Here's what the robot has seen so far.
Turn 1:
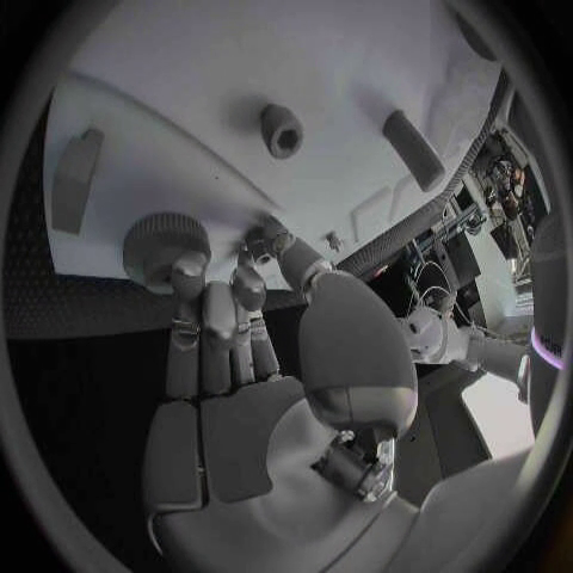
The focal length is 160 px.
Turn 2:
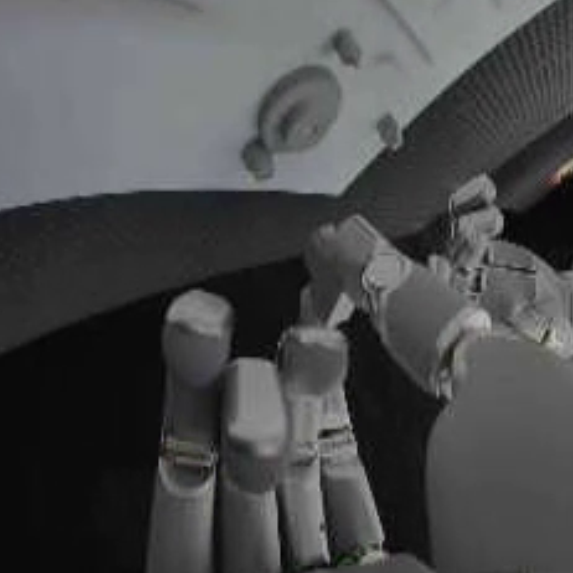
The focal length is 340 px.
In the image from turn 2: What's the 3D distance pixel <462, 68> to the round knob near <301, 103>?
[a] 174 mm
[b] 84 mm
[a]
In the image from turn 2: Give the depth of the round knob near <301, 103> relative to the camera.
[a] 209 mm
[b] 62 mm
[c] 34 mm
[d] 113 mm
[a]
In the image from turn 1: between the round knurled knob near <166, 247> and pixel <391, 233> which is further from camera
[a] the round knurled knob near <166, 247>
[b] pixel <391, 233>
[b]
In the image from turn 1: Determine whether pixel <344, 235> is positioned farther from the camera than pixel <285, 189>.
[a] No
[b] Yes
[b]
